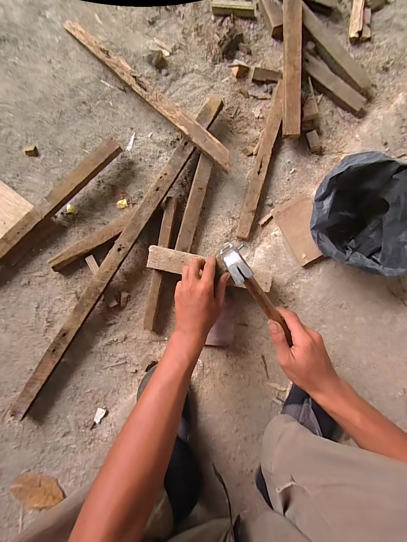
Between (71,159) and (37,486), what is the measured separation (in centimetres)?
71.6

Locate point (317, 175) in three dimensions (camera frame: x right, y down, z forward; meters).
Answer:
(0.238, -0.200, 0.502)

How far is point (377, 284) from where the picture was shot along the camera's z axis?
0.492 m

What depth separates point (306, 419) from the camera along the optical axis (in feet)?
1.464

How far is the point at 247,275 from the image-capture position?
0.316 meters

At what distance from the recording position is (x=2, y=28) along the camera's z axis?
529 mm

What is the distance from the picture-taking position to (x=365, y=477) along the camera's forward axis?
0.231 metres

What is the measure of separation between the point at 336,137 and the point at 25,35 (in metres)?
0.714

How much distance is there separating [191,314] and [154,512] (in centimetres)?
29.0

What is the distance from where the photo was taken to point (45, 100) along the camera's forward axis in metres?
0.528

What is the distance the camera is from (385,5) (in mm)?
495

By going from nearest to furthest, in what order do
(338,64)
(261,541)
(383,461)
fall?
(383,461), (261,541), (338,64)

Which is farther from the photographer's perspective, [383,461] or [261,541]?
[261,541]

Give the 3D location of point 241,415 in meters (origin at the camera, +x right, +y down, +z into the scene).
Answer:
(0.079, 0.303, 0.502)

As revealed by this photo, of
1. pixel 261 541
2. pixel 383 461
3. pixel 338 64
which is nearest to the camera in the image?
pixel 383 461

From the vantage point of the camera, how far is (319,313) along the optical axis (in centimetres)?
49.4

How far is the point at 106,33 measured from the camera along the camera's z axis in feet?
1.701

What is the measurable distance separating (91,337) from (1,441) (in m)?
0.301

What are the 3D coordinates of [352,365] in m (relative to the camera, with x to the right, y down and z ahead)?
(0.307, 0.195, 0.495)

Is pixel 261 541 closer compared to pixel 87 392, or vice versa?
pixel 261 541

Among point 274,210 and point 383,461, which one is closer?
point 383,461

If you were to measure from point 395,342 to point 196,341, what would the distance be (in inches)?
16.50

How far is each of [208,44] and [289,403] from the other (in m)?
0.762
